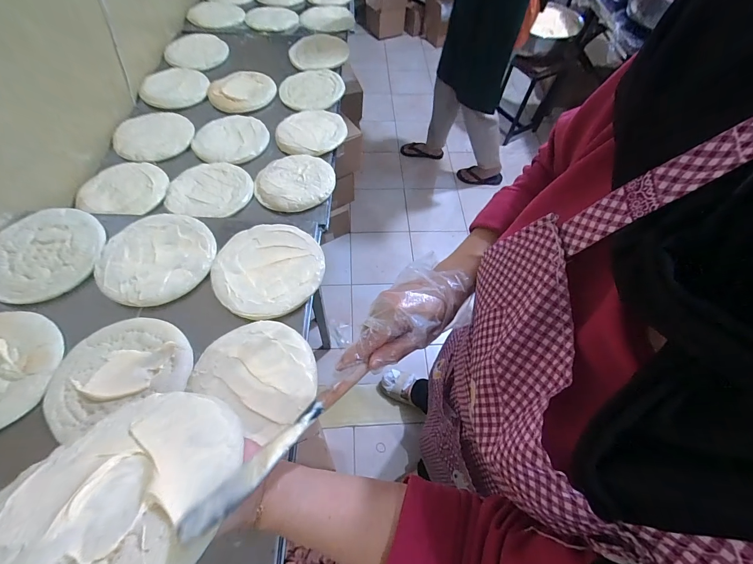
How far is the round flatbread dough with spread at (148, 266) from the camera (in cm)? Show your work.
Endpoints: (96, 262), (213, 262)
Real span ≈ 22.0 cm
Span in the image = 213 − 96 = 117 px
Focal length ≈ 330 px
Distance from the camera = focal length × real span / span in the image = 330 × 22.0 / 117 = 62.1 cm
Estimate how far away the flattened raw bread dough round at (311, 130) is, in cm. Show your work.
Endpoints: (275, 133), (347, 133)
Real span ≈ 20.9 cm
Span in the image = 347 − 275 = 72 px
Distance from the camera = focal length × real span / span in the image = 330 × 20.9 / 72 = 95.8 cm
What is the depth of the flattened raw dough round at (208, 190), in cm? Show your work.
Endpoints: (167, 190), (254, 190)
Real span ≈ 21.5 cm
Span in the image = 254 − 167 = 87 px
Distance from the camera = focal length × real span / span in the image = 330 × 21.5 / 87 = 81.6 cm
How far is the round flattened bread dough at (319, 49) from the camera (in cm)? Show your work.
Endpoints: (288, 53), (349, 50)
Real span ≈ 22.1 cm
Span in the image = √((349 − 288)² + (53 − 50)²) = 61 px
Distance from the camera = focal length × real span / span in the image = 330 × 22.1 / 61 = 119.6 cm
